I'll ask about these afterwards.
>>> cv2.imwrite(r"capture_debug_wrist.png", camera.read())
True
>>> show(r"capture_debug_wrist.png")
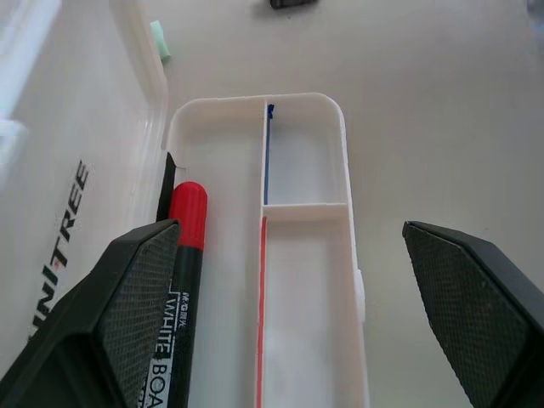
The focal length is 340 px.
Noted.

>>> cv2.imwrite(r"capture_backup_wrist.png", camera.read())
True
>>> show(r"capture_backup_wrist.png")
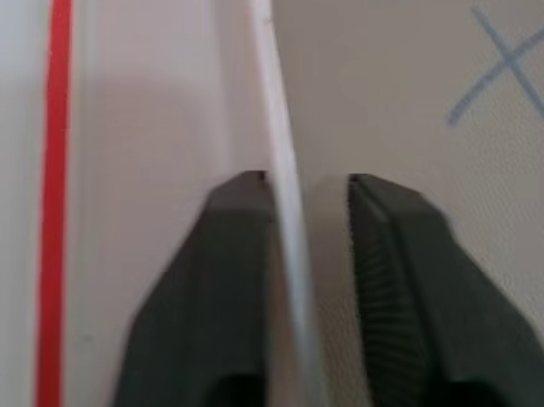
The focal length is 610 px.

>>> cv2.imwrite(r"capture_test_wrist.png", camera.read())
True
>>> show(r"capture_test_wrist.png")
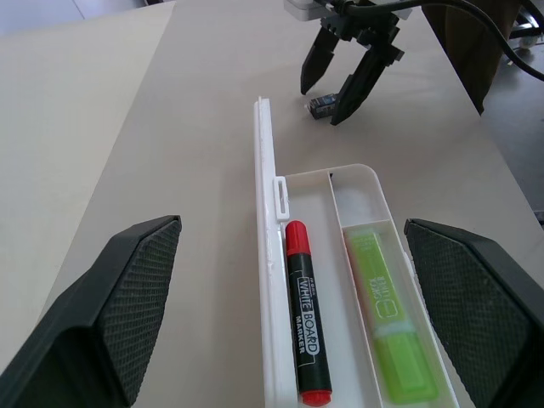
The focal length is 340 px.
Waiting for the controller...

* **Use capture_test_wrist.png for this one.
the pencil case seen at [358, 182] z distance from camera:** 28.1 centimetres.
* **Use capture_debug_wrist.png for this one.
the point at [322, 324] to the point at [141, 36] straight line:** 16.2 centimetres.
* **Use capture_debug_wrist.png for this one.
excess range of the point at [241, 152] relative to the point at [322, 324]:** 4.4 centimetres.
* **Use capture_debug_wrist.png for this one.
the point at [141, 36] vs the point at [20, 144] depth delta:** 7.9 centimetres.
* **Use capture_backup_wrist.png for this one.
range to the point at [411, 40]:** 11.6 centimetres.
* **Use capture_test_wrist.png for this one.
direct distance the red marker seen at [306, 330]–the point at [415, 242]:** 11.4 centimetres.
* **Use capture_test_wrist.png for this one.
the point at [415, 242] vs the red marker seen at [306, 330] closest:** The point at [415, 242].
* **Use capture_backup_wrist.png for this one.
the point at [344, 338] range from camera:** 10.1 centimetres.
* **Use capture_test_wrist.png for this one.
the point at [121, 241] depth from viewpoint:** 7.4 centimetres.
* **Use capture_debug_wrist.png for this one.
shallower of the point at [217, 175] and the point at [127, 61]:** The point at [127, 61].
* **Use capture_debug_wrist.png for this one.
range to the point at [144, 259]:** 7.3 centimetres.
